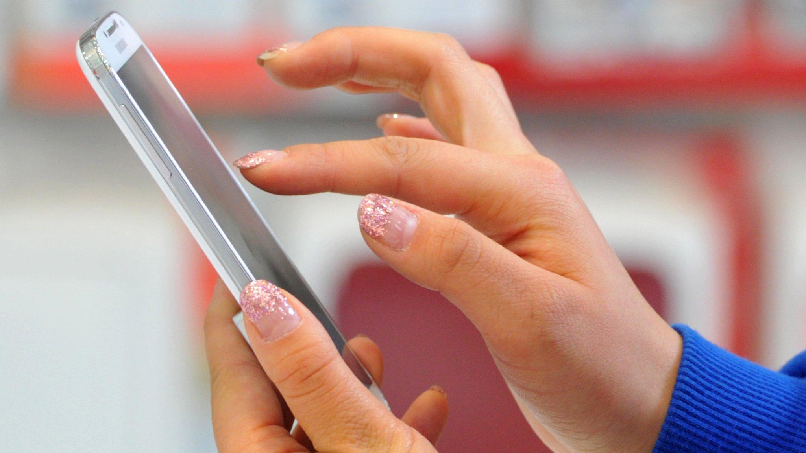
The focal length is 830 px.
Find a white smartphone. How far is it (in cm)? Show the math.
Position in the image: (192, 170)
Endpoints: (89, 28), (382, 399)
Apparent size = √((382 - 89)² + (399 - 28)²) = 473 px
Actual size ≈ 12.0 cm
Depth = focal length × actual size / apparent size = 830 × 12.0 / 473 = 21.1 cm
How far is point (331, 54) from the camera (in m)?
0.272
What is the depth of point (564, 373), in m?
0.213
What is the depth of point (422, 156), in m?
0.219
